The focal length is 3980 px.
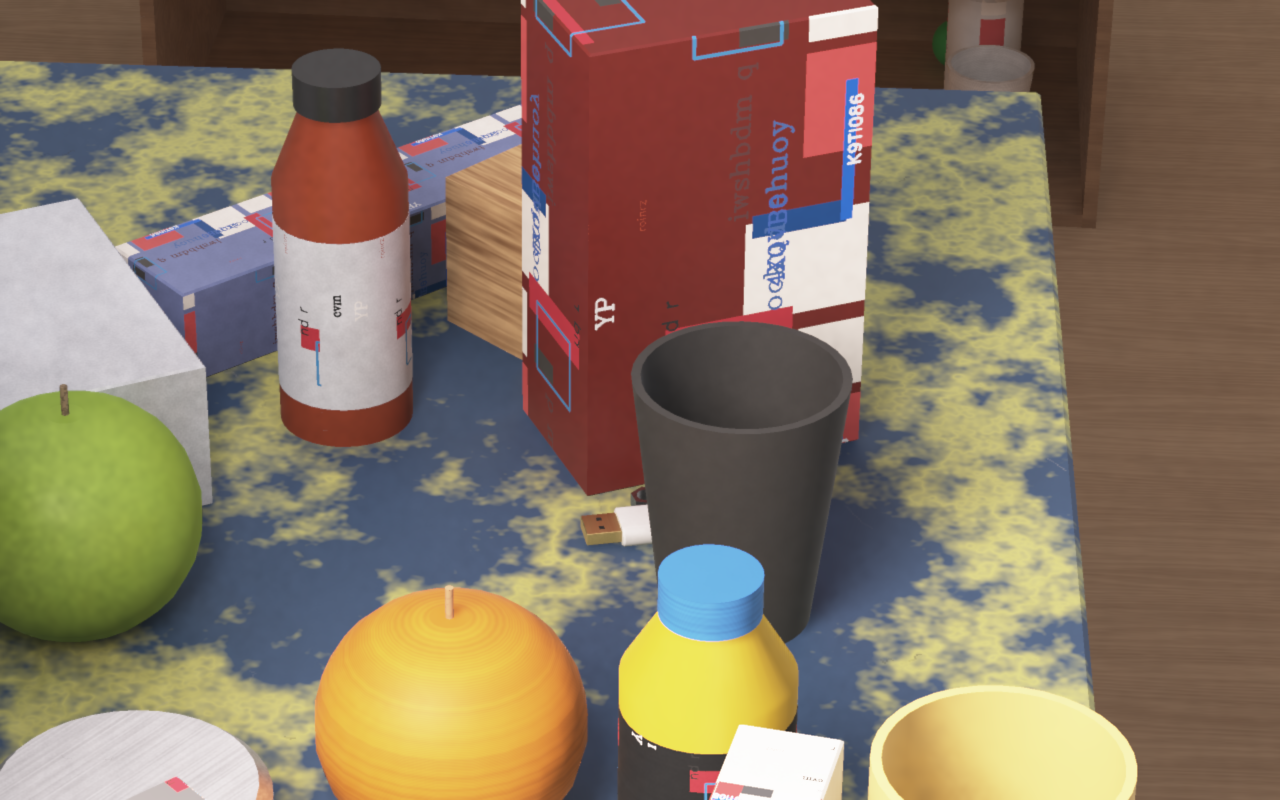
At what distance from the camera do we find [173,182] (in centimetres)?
155.7

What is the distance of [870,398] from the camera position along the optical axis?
4.665 ft

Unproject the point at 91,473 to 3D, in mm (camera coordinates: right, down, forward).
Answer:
(-171, 23, 1242)

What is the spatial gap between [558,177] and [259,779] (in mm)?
261

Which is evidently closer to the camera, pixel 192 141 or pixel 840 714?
pixel 840 714

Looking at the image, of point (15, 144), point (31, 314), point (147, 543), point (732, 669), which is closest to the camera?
point (732, 669)

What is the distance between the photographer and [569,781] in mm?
1176

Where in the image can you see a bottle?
[700, 676]

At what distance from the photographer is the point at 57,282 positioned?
1375 millimetres

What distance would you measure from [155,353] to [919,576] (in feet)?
0.872

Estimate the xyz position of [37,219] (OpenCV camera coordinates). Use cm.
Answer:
(-21.4, -6.4, 141.4)

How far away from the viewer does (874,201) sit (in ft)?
5.085

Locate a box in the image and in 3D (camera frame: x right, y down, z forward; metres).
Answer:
(684, 195), at (0.015, -0.068, 1.317)

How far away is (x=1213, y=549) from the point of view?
2.756 meters

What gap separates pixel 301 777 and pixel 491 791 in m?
0.095

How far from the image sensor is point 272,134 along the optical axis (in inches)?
62.71

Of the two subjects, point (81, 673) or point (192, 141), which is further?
point (192, 141)

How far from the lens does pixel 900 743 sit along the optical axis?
1119 millimetres

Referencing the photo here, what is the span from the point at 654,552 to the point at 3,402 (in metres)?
0.220
